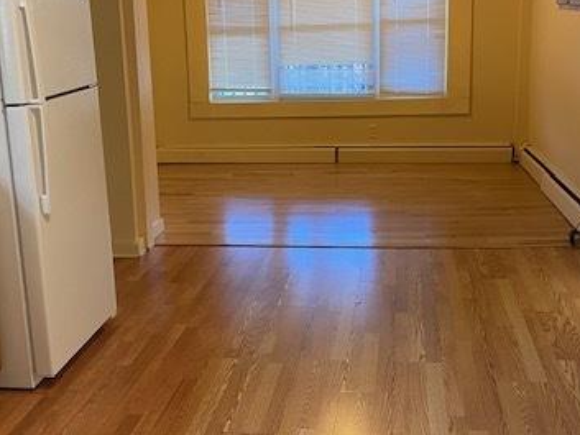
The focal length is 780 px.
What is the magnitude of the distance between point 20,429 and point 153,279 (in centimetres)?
162

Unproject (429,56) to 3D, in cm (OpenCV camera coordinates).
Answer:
(128, -148, 719)

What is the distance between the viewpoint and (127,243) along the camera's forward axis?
190 inches

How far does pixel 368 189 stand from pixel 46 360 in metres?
3.77

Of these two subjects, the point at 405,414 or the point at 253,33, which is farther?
the point at 253,33

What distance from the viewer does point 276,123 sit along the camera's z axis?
756cm

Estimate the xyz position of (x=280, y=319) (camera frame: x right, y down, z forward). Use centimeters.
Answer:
(-5, 49, 379)

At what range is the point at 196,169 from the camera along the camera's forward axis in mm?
7392

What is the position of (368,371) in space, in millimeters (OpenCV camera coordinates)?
(318, 624, 3234)

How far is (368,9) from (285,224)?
8.78 feet

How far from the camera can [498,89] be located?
718cm

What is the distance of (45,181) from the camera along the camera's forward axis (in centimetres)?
295

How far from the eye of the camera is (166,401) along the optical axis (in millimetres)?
3033

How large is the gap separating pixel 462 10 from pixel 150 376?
16.3 feet

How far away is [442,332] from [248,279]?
1198 mm

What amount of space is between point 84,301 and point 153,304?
69 cm

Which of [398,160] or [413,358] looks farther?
[398,160]

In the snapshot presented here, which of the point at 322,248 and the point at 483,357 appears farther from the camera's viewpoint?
the point at 322,248

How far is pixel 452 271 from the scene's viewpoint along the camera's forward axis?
4.40 meters

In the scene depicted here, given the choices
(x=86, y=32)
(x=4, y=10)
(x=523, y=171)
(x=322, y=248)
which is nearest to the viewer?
(x=4, y=10)

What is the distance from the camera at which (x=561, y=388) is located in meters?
3.06

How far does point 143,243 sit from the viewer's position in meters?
4.90

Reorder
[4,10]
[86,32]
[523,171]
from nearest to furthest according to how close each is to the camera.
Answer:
[4,10]
[86,32]
[523,171]
